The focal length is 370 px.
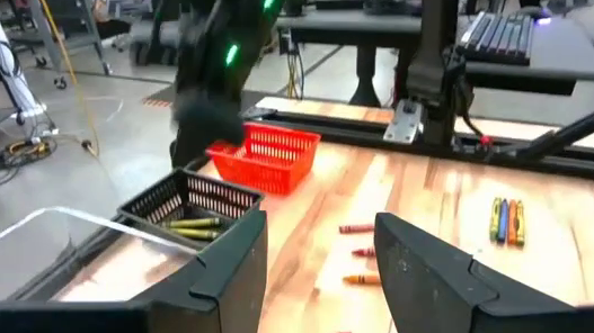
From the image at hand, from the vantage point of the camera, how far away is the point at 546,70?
781 millimetres

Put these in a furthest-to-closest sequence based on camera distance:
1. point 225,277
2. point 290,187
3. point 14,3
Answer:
1. point 14,3
2. point 290,187
3. point 225,277

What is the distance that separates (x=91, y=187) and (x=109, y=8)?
3.740m

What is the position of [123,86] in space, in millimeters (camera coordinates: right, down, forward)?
(-1814, -842, 3750)

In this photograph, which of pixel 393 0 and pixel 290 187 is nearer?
pixel 290 187

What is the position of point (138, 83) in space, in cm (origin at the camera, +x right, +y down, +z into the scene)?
(-166.4, -86.7, 376.5)

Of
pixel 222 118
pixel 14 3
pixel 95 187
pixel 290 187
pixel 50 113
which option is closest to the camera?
pixel 222 118

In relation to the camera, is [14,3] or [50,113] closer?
[50,113]

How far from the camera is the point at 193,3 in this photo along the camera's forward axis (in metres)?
0.287

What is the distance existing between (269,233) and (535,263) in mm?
313

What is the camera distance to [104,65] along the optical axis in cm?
415.5

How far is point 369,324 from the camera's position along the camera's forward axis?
359mm

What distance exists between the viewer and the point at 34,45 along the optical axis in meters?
4.100

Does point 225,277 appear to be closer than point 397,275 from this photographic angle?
Yes

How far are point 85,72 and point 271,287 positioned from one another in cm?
468.1

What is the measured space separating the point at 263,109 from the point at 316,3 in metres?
0.520

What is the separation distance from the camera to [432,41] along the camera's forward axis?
0.529 m

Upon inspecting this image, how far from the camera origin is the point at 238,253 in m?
0.076

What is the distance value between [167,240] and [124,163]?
7.168 feet

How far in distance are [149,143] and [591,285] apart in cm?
262.0

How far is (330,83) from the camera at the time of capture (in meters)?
3.338

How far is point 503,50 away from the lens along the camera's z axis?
0.827 meters

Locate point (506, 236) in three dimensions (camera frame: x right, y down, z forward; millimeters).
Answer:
(255, 86, 447)
